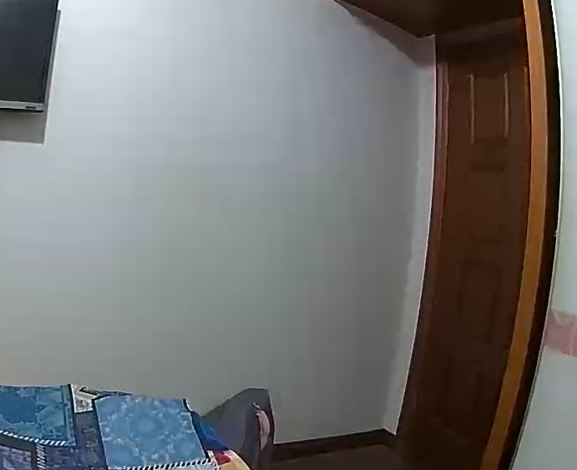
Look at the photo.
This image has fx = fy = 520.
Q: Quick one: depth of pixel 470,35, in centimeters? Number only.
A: 220.2
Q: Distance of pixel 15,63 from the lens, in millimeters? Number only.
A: 1356
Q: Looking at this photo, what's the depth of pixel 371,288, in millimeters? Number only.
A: 2296
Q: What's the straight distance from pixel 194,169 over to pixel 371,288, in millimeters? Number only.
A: 982
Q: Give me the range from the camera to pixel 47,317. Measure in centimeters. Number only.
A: 150.1
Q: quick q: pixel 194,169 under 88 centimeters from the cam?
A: no
